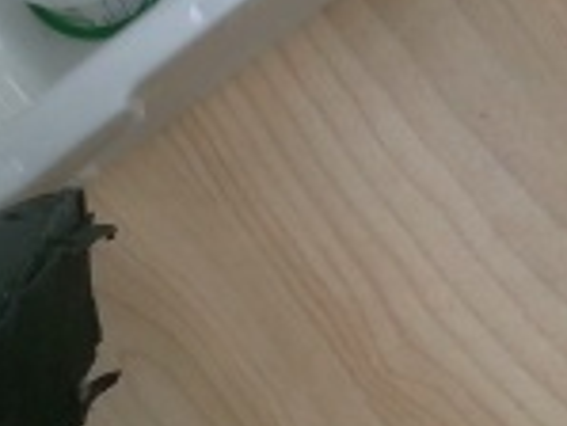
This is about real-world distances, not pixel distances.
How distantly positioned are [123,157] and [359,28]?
2.88 inches

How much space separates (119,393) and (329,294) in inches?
2.47

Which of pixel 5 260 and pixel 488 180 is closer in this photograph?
pixel 5 260

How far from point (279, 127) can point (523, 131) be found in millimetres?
67

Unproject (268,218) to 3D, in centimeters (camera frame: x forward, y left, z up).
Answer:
(22.6, 0.4, -0.2)

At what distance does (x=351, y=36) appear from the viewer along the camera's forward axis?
22.6cm

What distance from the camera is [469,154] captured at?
8.98 inches

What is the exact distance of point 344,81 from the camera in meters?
0.23

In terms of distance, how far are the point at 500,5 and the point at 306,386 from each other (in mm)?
118

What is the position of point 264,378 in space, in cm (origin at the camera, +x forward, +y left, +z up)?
(22.7, 0.5, -4.5)

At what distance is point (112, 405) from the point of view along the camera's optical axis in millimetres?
225

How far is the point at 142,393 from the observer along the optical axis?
0.739ft

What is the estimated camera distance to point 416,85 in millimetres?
227

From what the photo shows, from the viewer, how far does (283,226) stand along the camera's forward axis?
0.742ft

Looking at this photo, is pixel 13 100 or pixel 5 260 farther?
pixel 13 100

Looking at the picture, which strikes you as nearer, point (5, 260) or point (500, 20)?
point (5, 260)

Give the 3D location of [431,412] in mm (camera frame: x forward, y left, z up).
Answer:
(229, -41, -55)

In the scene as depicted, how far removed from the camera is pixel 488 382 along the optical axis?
230 mm

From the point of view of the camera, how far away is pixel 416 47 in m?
0.23

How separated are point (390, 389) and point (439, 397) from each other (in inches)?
0.55

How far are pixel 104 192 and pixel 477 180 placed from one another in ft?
0.33
